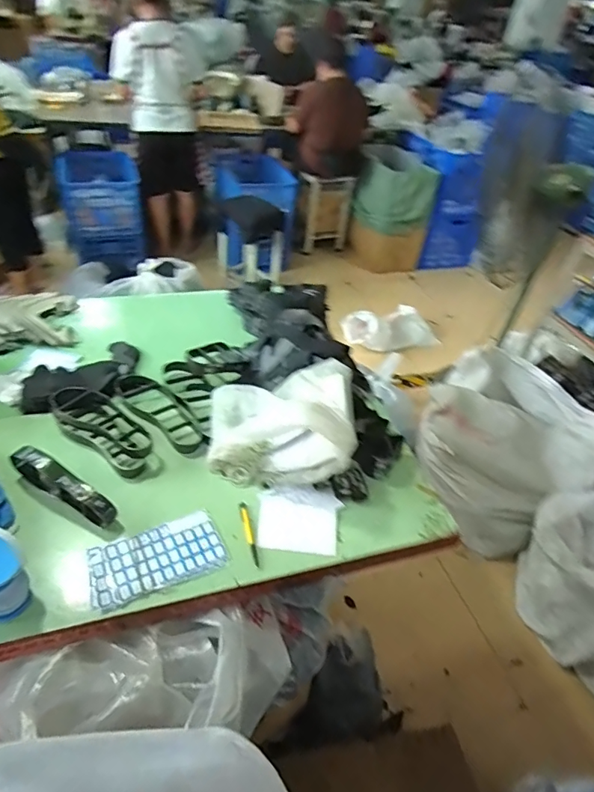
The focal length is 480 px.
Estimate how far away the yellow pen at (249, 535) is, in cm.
94.9
